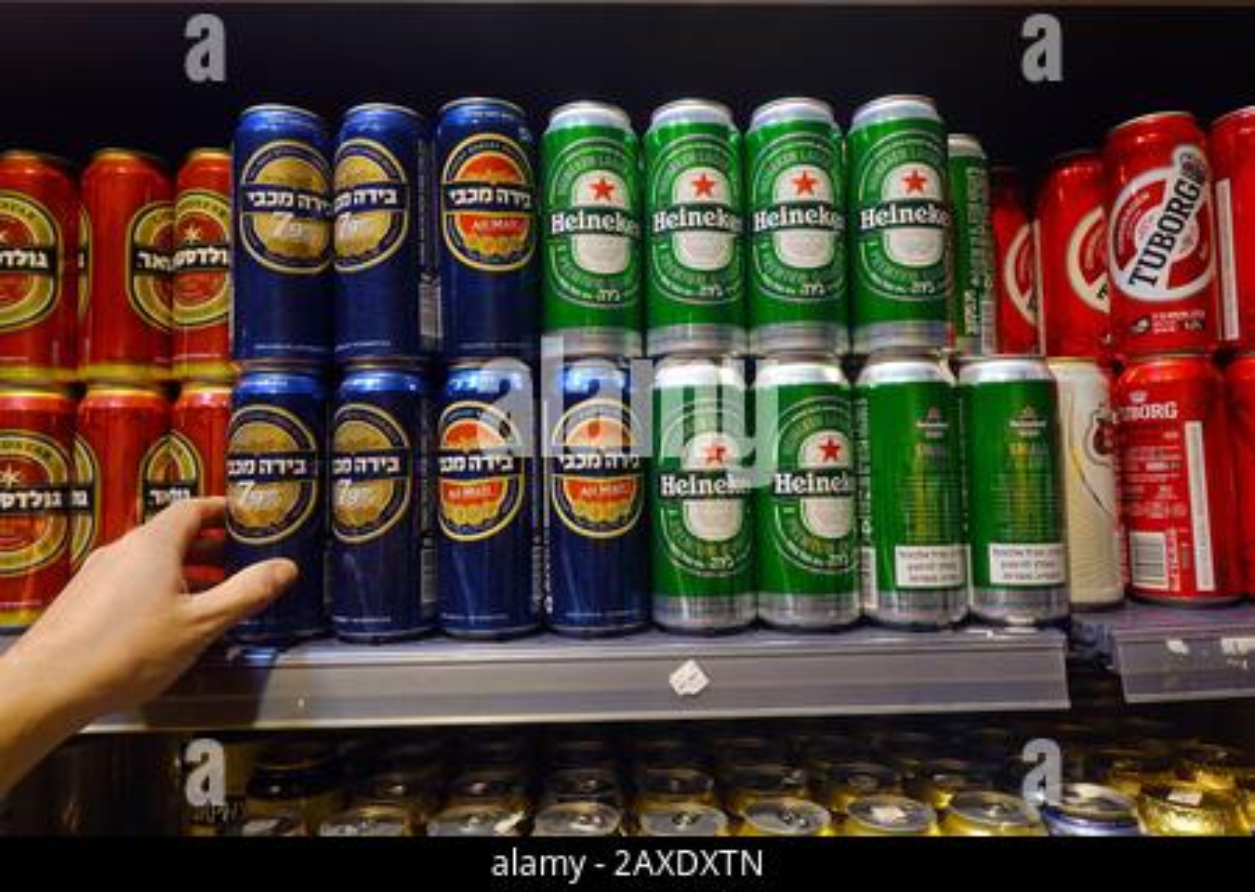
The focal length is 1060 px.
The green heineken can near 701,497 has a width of 6.2 cm.
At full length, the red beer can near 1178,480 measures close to 16.1 cm.
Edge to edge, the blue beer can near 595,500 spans 6.0 cm.
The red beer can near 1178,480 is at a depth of 69.4 cm.
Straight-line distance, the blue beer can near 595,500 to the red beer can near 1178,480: 38.2 cm.
